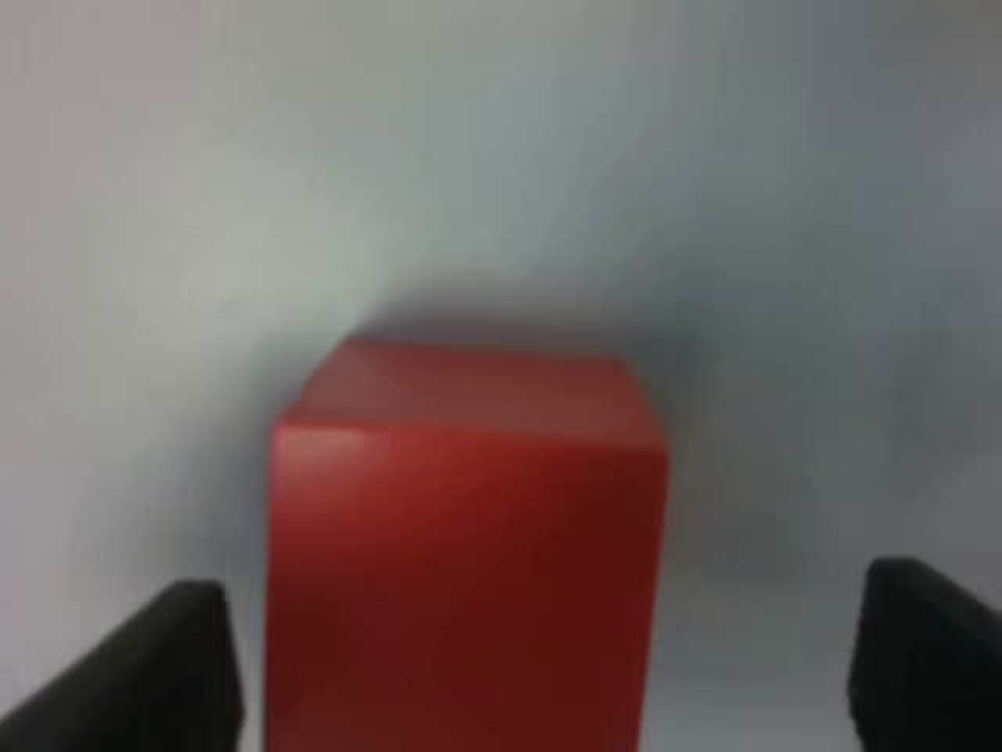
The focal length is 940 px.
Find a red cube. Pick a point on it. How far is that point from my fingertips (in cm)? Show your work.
Where the fingertips would meet: pixel (534, 624), depth ~ 12.0 cm
Red cube: pixel (472, 472), depth ~ 9.7 cm
Ahead = object depth - fingertip depth = 9.7 - 12.0 = -2.3 cm
Right of the fingertips ~ -0.7 cm
Down from the fingertips ~ -2.1 cm
Straight-line distance = sqrt(ahead**2 + right**2 + down**2) = sqrt((-2.3)**2 + (-0.7)**2 + (-2.1)**2) = 3.2 cm
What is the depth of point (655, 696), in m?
0.138
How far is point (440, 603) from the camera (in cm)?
9.9
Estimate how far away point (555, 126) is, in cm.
12.1
